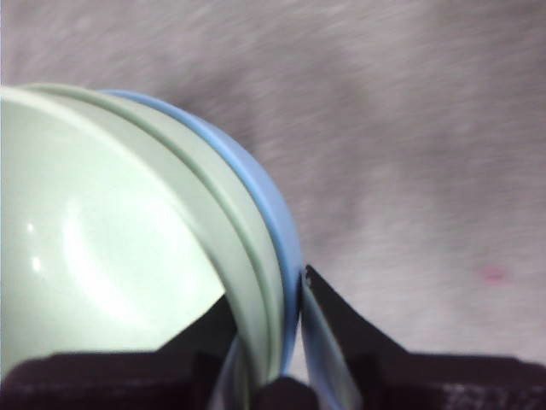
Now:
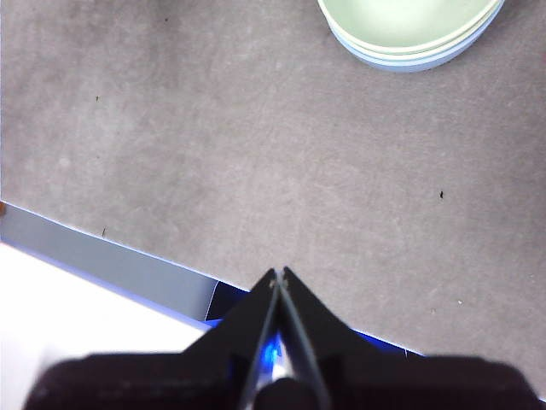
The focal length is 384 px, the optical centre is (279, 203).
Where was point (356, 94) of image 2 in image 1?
hidden
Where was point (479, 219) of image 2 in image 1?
out of view
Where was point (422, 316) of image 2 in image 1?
out of view
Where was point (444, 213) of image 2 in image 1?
out of view
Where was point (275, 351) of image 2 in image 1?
moved
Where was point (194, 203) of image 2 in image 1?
out of view
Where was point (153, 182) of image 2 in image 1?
out of view
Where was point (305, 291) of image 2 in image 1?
on the gripper
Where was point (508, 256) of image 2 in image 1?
out of view
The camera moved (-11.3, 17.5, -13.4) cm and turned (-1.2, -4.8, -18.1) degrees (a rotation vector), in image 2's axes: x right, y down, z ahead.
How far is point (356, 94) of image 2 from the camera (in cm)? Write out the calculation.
Same point in image 1: hidden, so can't triangulate
Estimated depth ~ 35.5 cm
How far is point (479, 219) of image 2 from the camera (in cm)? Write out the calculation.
Same point in image 1: out of view, so can't triangulate
Estimated depth ~ 30.9 cm
